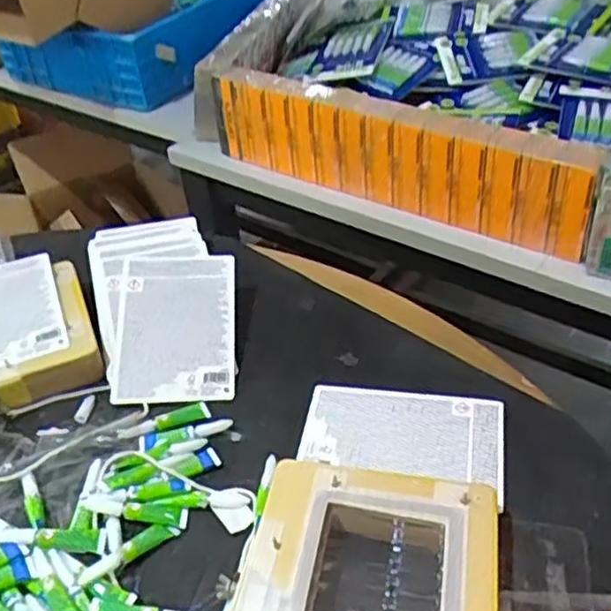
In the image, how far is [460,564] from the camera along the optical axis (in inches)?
18.88

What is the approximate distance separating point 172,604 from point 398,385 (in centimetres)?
27.5

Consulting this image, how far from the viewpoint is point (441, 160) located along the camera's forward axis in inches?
31.38

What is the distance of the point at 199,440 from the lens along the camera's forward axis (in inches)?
23.97

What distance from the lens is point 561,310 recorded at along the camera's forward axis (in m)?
0.785

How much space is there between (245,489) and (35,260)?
0.379 m

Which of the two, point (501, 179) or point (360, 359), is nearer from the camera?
point (360, 359)

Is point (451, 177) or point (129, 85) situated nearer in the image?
point (451, 177)

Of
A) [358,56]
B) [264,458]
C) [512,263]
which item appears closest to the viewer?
[264,458]

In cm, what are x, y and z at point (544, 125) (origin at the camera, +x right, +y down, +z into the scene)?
(31.3, -23.6, 93.4)

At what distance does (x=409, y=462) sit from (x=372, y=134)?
42.5 cm

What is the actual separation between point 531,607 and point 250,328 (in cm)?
38.2

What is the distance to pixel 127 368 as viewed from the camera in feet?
2.200

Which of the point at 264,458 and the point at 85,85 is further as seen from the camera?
the point at 85,85

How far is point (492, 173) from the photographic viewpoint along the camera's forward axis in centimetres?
78.2

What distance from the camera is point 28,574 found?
0.511m

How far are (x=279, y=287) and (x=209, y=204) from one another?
1.085 ft

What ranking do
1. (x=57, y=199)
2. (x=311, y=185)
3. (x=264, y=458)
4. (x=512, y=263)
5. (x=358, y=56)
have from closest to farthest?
1. (x=264, y=458)
2. (x=512, y=263)
3. (x=311, y=185)
4. (x=358, y=56)
5. (x=57, y=199)

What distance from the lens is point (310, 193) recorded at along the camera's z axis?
0.928m

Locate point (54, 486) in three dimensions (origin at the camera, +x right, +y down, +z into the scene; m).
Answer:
(-0.211, 0.152, 0.590)

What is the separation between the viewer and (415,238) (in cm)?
85.3

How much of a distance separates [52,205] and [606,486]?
1.511 m

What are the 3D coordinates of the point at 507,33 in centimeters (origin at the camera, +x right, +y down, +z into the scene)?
(29.7, -40.2, 105.2)
